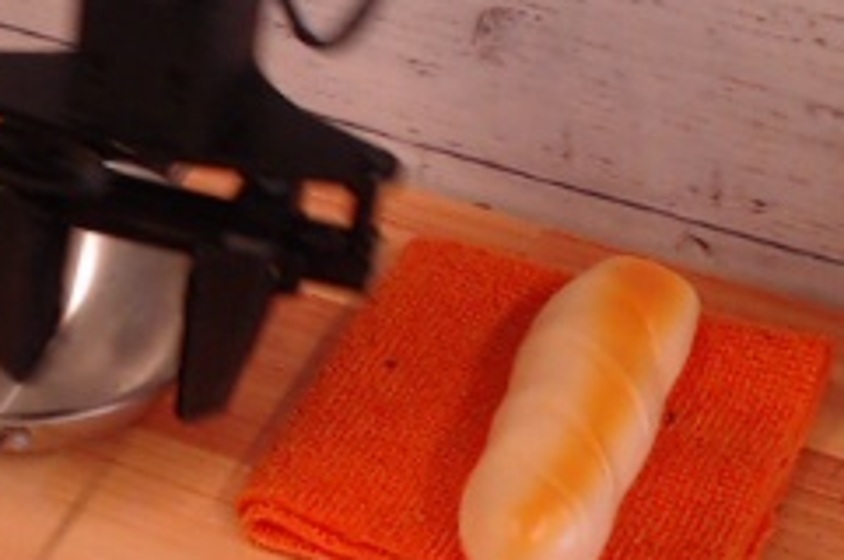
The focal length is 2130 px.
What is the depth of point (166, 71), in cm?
40.8
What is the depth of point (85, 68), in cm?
41.3
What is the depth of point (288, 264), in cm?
43.4
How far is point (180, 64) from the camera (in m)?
0.41
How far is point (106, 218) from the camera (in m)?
0.44
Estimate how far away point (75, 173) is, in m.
0.44
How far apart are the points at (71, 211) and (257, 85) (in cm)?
4.6
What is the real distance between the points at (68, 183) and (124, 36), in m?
0.04
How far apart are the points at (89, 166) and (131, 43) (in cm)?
4.1
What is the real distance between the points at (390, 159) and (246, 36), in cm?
4.0
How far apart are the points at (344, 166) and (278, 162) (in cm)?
1.3
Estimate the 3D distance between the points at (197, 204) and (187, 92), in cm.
3.2
